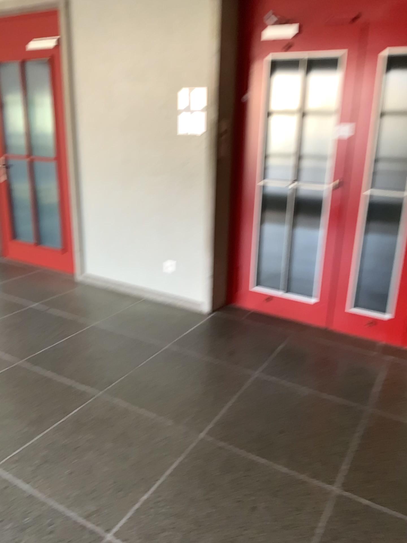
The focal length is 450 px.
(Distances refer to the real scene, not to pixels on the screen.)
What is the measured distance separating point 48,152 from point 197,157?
1.71 metres

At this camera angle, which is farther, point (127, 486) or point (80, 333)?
point (80, 333)

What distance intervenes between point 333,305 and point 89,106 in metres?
2.61

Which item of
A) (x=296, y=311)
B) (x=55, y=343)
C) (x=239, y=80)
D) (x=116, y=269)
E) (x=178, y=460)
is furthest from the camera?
(x=116, y=269)

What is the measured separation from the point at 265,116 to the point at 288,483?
97.1 inches

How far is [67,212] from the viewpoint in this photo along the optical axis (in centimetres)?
436

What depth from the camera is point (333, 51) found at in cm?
299

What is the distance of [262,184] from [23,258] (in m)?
2.82

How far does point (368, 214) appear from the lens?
123 inches

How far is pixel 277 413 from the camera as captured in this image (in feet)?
7.99

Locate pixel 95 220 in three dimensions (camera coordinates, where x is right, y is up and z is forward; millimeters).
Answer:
(-1003, 454, 4168)

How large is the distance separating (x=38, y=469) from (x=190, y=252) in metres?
2.08

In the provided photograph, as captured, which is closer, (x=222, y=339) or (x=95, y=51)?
(x=222, y=339)

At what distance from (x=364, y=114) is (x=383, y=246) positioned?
2.93ft

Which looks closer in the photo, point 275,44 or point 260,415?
point 260,415

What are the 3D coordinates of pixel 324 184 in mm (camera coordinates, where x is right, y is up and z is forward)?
(856, 609, 3230)

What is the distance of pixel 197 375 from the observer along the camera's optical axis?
9.10 feet

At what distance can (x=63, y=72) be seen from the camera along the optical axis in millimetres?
3955

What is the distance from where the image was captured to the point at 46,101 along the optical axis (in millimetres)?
4195

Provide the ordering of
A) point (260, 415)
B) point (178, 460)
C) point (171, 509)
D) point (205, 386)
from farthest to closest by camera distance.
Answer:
point (205, 386) → point (260, 415) → point (178, 460) → point (171, 509)

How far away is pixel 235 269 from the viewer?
379 cm

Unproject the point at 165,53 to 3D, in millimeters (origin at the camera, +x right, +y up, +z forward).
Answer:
(-291, 1614, 3371)

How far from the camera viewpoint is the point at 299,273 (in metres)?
3.52
